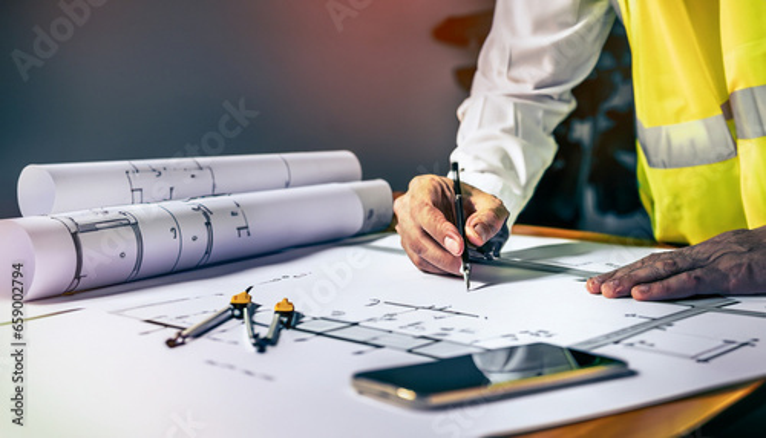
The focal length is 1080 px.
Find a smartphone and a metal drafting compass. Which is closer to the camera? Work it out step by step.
Smartphone: at (487, 377), depth ≈ 62.5 cm
Metal drafting compass: at (222, 316), depth ≈ 74.8 cm
Compare the depths: 62.5 < 74.8
Closer: smartphone
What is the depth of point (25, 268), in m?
0.798
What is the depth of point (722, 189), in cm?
104.6
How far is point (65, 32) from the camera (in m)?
0.988
